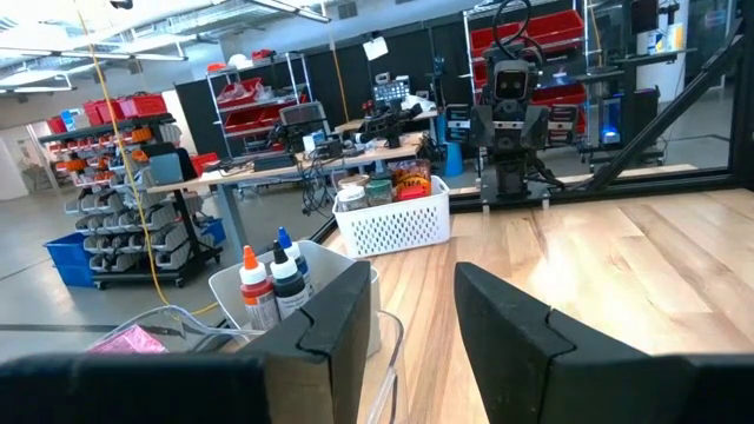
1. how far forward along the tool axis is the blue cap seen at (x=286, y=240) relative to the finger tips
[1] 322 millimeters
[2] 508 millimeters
1
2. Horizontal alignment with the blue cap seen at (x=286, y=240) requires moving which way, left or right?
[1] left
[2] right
1
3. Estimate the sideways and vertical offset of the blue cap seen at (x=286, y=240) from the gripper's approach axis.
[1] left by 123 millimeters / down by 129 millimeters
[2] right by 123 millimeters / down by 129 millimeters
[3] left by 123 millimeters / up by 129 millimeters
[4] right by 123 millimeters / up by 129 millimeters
1
